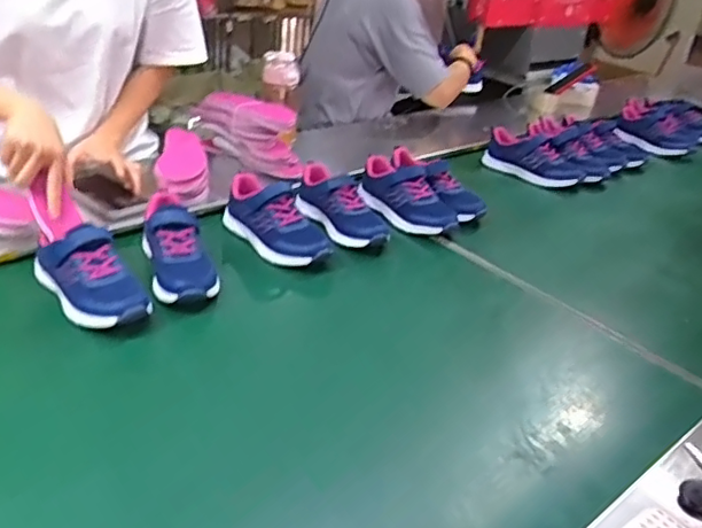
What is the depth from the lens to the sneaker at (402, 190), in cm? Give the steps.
Opposite edges: (369, 156), (454, 227)
Real span across the view ≈ 20.1 cm
Span in the image = √((454 - 369)² + (227 - 156)²) = 111 px
Focal length ≈ 670 px
Distance = focal length · real span / span in the image = 670 · 20.1 / 111 = 121.3 cm
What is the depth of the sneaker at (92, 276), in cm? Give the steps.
Opposite edges: (69, 230), (128, 323)
Real span across the view ≈ 14.3 cm
Span in the image = √((128 - 69)² + (323 - 230)²) = 110 px
Distance = focal length · real span / span in the image = 670 · 14.3 / 110 = 87.1 cm
